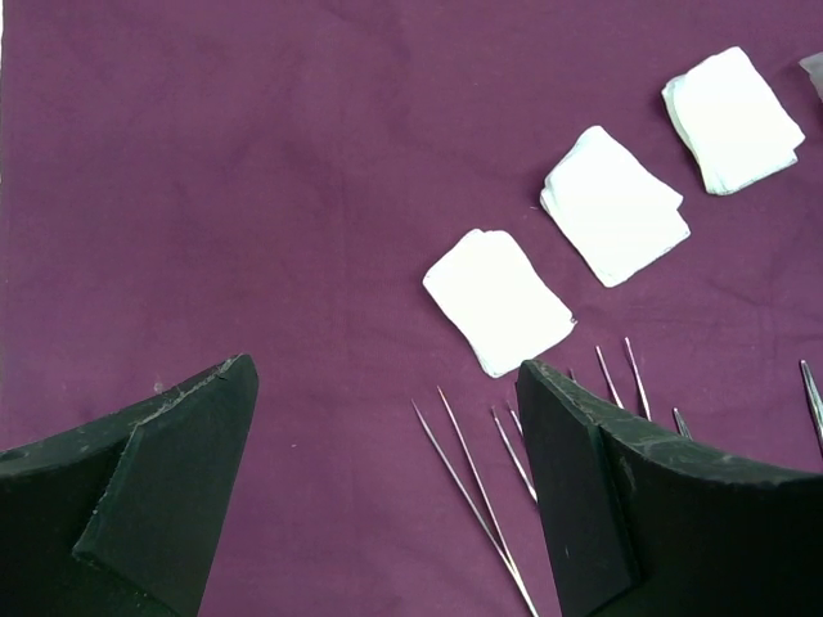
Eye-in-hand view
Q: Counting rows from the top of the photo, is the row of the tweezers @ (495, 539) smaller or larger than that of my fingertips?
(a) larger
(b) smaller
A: (a)
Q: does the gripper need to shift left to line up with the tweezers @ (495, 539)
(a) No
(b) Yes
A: (a)
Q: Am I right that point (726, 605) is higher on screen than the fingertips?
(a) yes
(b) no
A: (b)
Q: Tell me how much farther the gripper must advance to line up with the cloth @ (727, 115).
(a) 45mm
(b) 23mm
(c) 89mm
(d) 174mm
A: (d)
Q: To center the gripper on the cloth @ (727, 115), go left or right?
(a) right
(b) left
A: (a)
